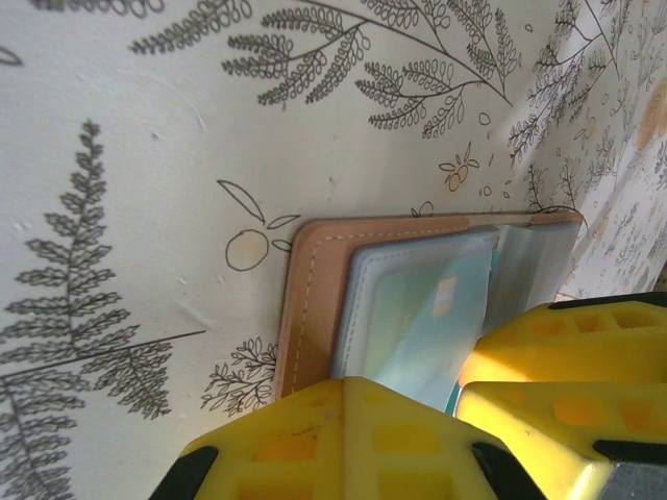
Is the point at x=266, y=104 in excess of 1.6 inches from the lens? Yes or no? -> yes
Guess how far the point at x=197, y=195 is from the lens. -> Its depth is about 62 millimeters.
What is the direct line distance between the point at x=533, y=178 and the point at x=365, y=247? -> Somewhere around 90 millimeters.
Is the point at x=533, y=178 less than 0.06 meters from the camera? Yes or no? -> no
